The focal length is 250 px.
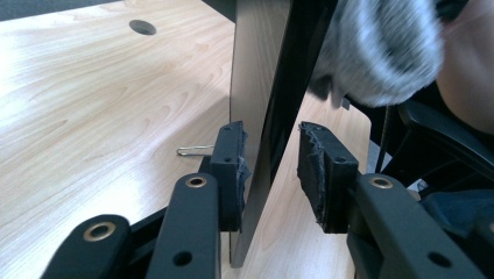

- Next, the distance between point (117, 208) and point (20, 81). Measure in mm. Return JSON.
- {"result_mm": 207}
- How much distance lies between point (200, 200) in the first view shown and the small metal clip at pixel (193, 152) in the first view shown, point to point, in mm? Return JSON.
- {"result_mm": 291}
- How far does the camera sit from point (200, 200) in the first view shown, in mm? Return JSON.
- {"result_mm": 65}
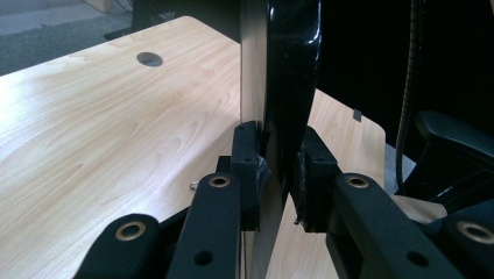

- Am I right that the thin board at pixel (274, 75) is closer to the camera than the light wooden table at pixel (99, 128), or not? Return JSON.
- {"result": true}
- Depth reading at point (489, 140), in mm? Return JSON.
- {"result_mm": 464}
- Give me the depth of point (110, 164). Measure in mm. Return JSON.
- {"result_mm": 320}
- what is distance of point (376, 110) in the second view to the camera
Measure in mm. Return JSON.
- {"result_mm": 840}
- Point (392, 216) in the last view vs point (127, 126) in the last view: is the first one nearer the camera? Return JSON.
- {"result": true}
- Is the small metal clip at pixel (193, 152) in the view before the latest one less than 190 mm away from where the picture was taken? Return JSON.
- {"result": false}
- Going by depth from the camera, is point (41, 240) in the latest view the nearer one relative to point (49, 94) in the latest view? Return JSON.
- {"result": true}
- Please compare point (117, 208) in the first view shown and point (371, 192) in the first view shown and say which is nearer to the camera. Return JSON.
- {"result": "point (371, 192) in the first view shown"}
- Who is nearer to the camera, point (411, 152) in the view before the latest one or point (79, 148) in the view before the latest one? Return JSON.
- {"result": "point (79, 148) in the view before the latest one"}
